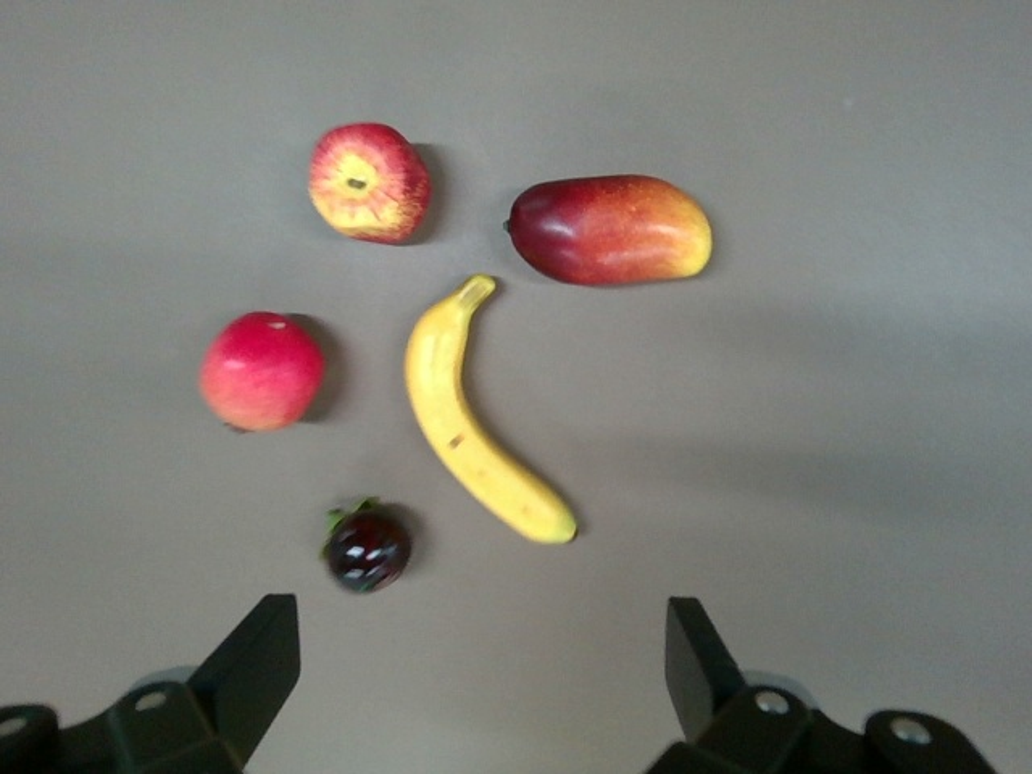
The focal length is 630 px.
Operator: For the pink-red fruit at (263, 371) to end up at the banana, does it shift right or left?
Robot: Right
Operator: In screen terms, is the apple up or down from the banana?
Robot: Up
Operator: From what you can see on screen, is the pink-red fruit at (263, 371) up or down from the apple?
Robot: Down
